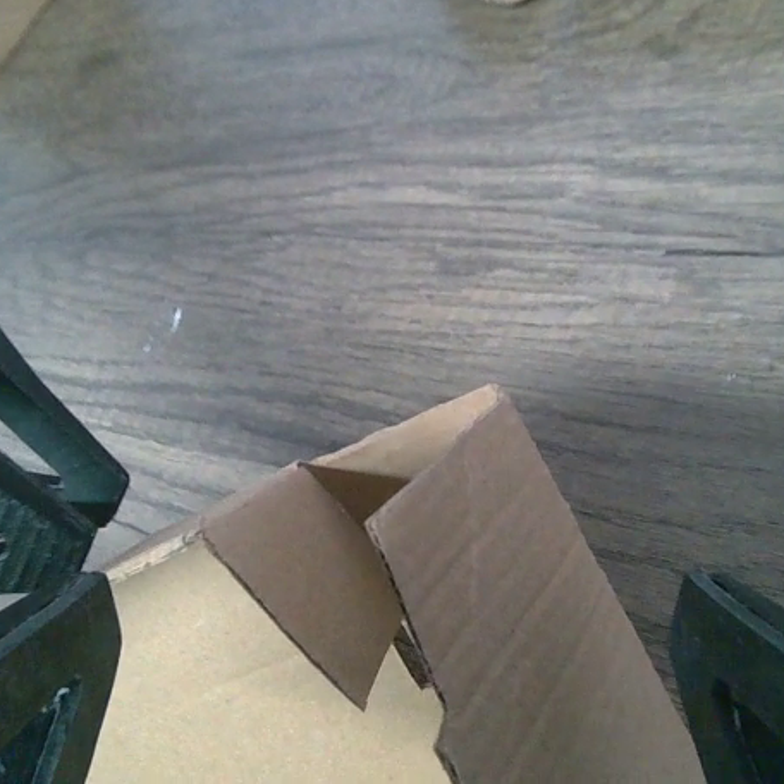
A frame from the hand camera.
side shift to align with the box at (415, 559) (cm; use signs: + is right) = 0.3
